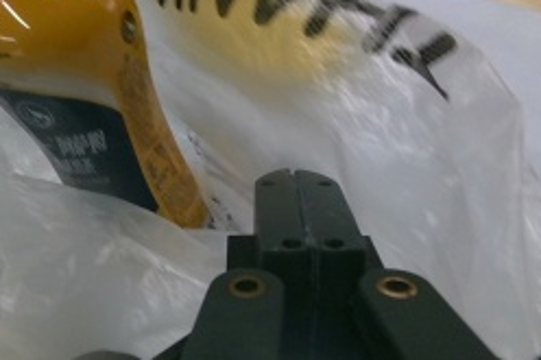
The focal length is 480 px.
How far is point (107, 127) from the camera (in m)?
0.162
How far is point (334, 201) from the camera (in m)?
0.096
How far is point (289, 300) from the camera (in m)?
0.079
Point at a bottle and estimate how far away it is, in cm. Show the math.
Position in the image: (73, 84)
Opposite edges: (4, 106), (144, 57)
Size in the image = sqrt((144 - 4)**2 + (106 - 57)**2) = 148 px
Real size ~ 4.7 cm
Distance from the camera = focal length * real size / size in the image = 480 * 4.7 / 148 = 15.2 cm
